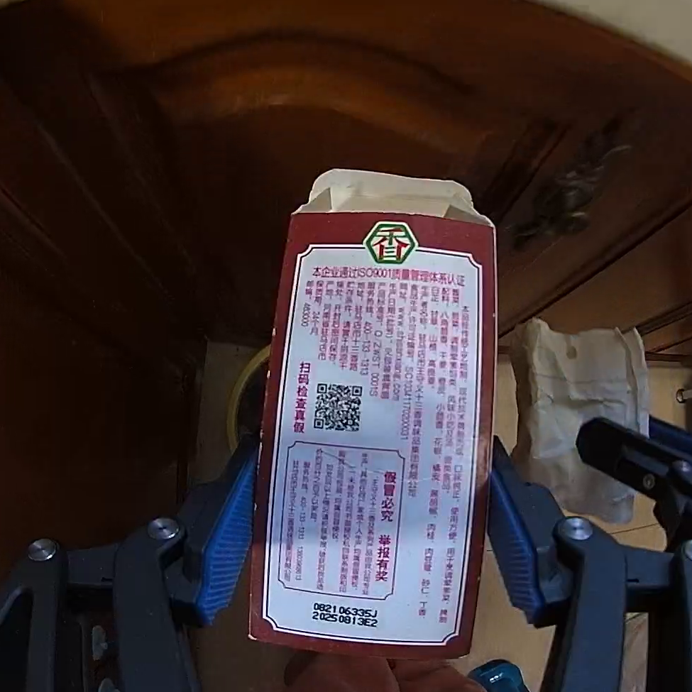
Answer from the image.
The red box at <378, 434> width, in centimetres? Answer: 5.5 cm
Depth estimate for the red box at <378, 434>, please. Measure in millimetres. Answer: 101 mm
